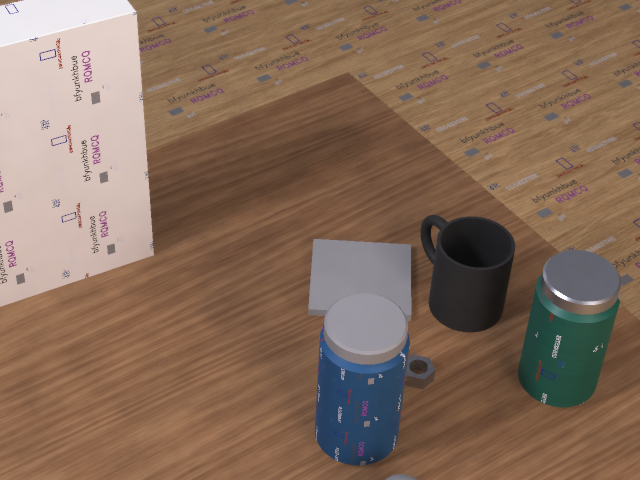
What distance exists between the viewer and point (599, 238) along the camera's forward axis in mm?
2164

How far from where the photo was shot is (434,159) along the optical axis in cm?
134.9

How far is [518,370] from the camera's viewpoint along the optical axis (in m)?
1.13

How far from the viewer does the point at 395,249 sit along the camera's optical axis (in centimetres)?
123.6

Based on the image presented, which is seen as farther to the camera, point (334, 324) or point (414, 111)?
point (414, 111)

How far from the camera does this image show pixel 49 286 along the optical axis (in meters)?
1.19

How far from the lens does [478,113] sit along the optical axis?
2.40 metres

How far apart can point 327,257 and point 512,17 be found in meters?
1.54

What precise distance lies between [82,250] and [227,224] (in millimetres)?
155

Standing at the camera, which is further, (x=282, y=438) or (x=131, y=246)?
(x=131, y=246)

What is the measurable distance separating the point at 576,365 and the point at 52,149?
47.4 cm

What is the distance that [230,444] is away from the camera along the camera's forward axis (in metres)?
1.07

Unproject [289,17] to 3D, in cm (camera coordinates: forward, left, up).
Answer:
(261.3, 6.2, 45.1)

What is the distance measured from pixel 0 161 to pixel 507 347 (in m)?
0.47

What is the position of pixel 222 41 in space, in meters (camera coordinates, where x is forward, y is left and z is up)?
(2.542, 0.192, 0.391)

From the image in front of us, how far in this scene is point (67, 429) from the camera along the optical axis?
107.4 centimetres

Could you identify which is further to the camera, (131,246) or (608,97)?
(608,97)
